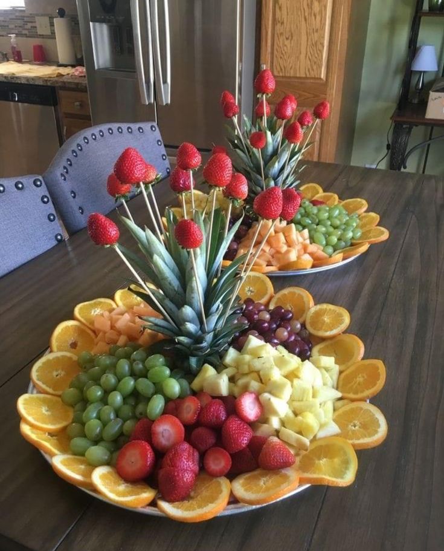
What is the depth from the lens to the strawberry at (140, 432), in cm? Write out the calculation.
Opposite edges: (144, 417), (140, 440)
Physical size across the line of sight ~ 3.4 cm
Apparent size = sqrt((144 - 140)**2 + (440 - 417)**2) = 23 px
Focal length ~ 490 px
Depth = focal length * physical size / apparent size = 490 * 3.4 / 23 = 72.4 cm
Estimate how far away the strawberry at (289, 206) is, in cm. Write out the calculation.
Opposite edges: (291, 188), (289, 221)
Physical size across the line of sight ~ 5.6 cm
Apparent size = sqrt((291 - 289)**2 + (221 - 188)**2) = 33 px
Depth = focal length * physical size / apparent size = 490 * 5.6 / 33 = 83.2 cm
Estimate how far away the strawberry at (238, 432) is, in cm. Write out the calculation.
Opposite edges: (235, 414), (235, 453)
Physical size across the line of sight ~ 5.5 cm
Apparent size = 453 - 414 = 39 px
Depth = focal length * physical size / apparent size = 490 * 5.5 / 39 = 69.1 cm
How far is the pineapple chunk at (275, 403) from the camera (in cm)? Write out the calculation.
Opposite edges: (261, 405), (288, 405)
Physical size across the line of sight ~ 4.0 cm
Apparent size = 288 - 261 = 27 px
Depth = focal length * physical size / apparent size = 490 * 4.0 / 27 = 72.6 cm
